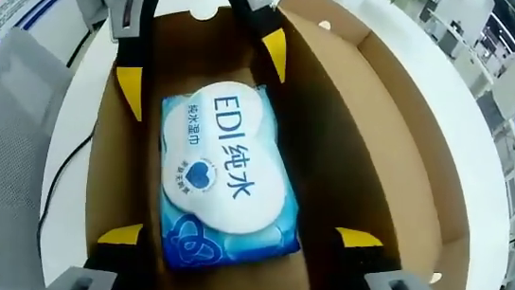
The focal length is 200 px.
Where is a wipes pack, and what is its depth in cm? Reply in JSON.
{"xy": [228, 202], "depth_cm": 10.6}
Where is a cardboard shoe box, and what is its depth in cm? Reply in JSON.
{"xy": [371, 169], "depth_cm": 9.0}
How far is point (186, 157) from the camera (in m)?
0.119
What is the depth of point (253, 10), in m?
0.123
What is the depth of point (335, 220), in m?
0.118
